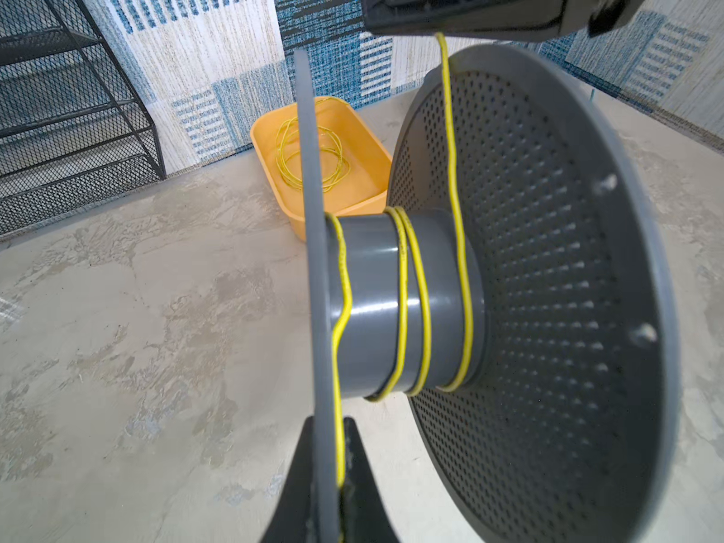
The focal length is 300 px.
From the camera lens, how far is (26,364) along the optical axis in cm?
33.6

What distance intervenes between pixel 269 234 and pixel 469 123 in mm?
368

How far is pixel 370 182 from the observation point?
47.7cm

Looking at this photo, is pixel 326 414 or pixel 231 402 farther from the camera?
pixel 231 402

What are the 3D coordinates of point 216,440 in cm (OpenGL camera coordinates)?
(-14.8, -16.0, -30.1)

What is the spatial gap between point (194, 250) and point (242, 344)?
0.164 meters

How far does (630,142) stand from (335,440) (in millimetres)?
671

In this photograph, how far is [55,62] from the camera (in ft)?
1.143

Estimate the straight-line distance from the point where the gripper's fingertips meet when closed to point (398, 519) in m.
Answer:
0.239

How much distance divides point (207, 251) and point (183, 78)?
25.8cm

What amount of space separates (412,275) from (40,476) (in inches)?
16.78

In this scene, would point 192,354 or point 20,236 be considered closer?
point 192,354

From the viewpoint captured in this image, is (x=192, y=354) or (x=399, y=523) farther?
(x=192, y=354)

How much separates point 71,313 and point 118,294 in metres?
0.061

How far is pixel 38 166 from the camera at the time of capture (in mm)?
398

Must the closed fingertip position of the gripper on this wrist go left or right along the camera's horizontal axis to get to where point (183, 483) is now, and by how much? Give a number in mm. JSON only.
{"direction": "left", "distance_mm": 162}

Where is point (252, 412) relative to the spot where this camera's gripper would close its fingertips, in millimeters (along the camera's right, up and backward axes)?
(-107, -90, -219)

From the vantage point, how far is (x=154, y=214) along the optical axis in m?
0.456

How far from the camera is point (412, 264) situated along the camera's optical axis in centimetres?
11.0

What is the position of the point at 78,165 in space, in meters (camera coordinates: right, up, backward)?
(-0.429, 0.150, -0.417)

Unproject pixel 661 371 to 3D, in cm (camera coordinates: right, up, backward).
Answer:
(5.8, -1.8, -6.6)

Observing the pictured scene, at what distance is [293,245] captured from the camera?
423 millimetres

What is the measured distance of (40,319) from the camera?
36.5cm

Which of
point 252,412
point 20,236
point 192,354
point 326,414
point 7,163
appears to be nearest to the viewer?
point 326,414

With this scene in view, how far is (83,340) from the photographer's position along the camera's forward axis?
1.153 feet

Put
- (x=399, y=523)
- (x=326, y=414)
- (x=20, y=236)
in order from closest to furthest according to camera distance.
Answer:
(x=326, y=414) → (x=399, y=523) → (x=20, y=236)

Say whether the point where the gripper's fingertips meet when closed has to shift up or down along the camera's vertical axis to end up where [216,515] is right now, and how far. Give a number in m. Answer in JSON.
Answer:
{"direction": "down", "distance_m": 0.159}
